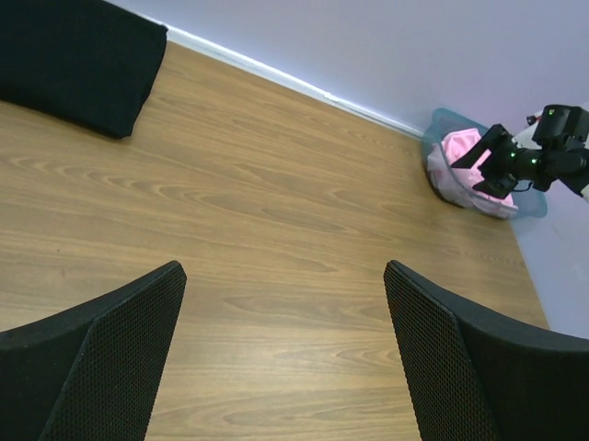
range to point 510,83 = 804 mm.
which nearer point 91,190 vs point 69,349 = Point 69,349.
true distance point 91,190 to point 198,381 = 266 mm.
